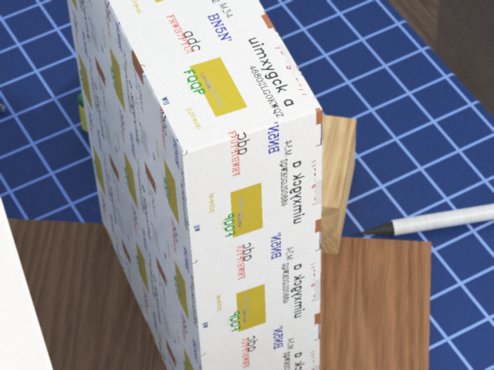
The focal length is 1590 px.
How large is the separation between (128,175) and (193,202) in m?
0.123

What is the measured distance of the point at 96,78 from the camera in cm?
73.3

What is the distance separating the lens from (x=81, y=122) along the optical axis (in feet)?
3.001

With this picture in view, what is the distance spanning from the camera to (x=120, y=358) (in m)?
0.818

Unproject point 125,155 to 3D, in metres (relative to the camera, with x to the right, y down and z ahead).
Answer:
(-0.055, -0.014, 0.723)

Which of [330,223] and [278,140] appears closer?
[278,140]

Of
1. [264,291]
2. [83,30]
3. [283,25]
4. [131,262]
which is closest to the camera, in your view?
[264,291]

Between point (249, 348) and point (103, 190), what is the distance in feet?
0.528

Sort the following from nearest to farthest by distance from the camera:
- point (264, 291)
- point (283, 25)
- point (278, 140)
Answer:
point (278, 140), point (264, 291), point (283, 25)

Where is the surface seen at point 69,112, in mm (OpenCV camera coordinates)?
(-104, -43, 930)

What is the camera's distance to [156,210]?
2.259 feet

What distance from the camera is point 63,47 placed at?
0.964m

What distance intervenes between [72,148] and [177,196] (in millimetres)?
293

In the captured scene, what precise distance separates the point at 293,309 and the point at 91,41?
150 millimetres

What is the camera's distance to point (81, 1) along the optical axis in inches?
27.80

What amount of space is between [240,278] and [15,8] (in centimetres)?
38.2

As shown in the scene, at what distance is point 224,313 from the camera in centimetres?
67.8

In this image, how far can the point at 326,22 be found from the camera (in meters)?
0.971

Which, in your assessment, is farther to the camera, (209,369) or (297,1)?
(297,1)

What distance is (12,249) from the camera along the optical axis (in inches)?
15.87

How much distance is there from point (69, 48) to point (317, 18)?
152 millimetres

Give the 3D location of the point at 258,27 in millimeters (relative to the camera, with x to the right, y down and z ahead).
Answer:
(5, -63, 631)
